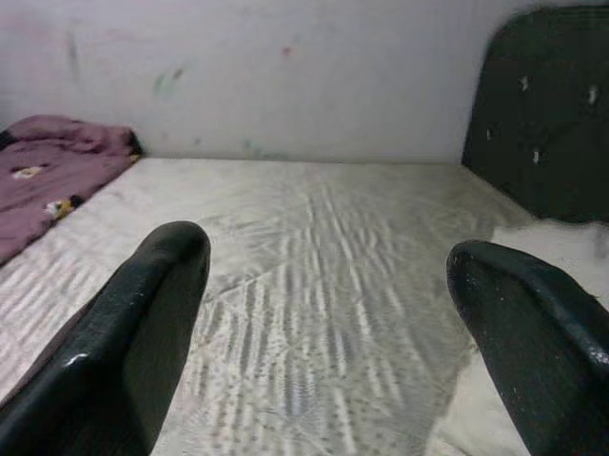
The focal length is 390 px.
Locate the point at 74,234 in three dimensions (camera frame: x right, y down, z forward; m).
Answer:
(-0.545, 0.017, 0.905)

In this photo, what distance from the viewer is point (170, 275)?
0.075 m

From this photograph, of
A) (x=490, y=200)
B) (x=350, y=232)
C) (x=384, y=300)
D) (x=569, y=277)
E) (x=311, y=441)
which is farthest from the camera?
(x=490, y=200)

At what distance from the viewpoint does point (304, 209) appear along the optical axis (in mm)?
1078

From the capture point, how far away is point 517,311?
0.244 ft

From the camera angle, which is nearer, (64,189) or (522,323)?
(522,323)

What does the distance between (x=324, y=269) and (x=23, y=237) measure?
661mm

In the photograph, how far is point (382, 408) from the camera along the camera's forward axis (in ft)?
1.678

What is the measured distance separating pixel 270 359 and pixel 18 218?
0.736 meters

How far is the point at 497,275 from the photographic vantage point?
0.266 feet

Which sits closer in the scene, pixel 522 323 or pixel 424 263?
pixel 522 323

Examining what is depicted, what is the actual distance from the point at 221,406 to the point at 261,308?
206 millimetres

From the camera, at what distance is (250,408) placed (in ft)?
1.653

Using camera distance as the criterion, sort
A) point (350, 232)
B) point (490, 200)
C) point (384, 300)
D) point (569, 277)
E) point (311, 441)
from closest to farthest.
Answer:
point (569, 277) → point (311, 441) → point (384, 300) → point (350, 232) → point (490, 200)

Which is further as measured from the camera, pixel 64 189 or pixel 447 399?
pixel 64 189

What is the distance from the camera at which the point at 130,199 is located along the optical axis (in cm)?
109.8

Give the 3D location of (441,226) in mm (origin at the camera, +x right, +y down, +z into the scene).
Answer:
(347, -1, 1018)

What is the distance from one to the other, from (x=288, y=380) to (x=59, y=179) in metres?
0.962

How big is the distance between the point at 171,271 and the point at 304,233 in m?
0.878

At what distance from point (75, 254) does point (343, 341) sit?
0.604 meters

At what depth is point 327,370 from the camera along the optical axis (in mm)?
565

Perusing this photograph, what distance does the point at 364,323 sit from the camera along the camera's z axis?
2.174 feet

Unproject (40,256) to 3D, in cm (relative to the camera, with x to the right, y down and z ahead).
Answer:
(-55.9, 6.3, 81.1)
